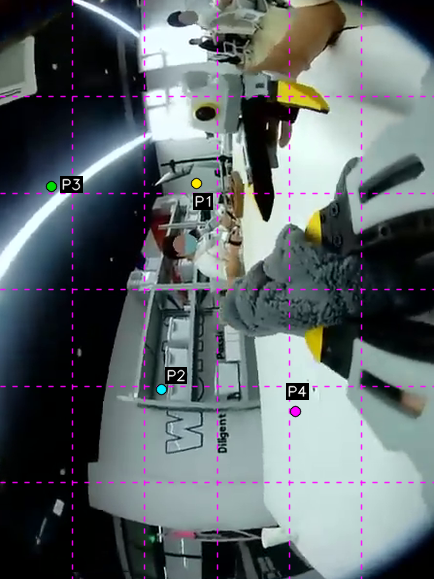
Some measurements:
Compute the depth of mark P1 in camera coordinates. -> about 546 cm
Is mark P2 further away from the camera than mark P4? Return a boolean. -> true
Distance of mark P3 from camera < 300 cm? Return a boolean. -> true
